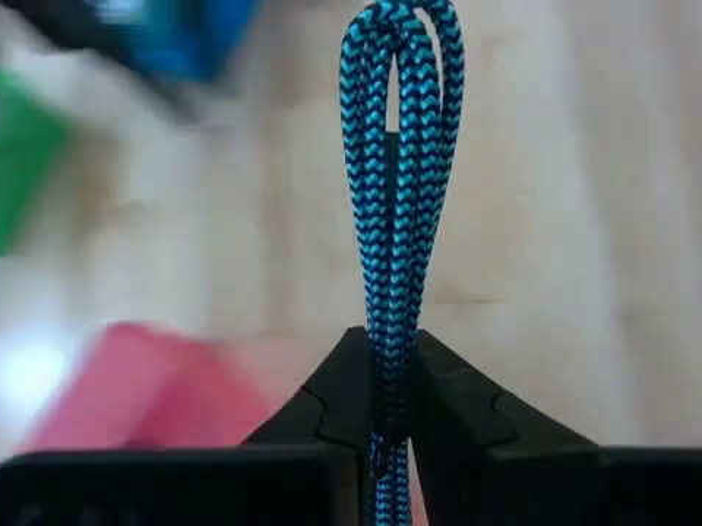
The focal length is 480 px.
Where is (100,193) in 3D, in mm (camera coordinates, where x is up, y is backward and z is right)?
(51, -343, -184)

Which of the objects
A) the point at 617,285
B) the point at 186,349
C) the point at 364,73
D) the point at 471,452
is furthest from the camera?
the point at 186,349

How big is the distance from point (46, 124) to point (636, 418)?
441 millimetres

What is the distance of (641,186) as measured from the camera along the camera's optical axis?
0.246 metres

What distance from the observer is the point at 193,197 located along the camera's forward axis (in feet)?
1.051

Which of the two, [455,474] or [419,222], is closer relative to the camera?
[455,474]

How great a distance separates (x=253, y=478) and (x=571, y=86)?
0.947 feet

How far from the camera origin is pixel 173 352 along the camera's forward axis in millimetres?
301

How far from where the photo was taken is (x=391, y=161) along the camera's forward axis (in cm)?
8.9

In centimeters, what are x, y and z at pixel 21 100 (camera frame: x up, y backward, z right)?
(11.9, -34.0, -24.1)

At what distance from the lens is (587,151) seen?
10.11 inches

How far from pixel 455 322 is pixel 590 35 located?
179mm

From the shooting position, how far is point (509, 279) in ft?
0.839

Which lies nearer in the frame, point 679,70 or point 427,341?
point 427,341

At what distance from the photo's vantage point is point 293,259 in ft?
0.959

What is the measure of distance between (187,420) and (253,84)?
0.226 metres

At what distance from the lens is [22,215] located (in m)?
0.361
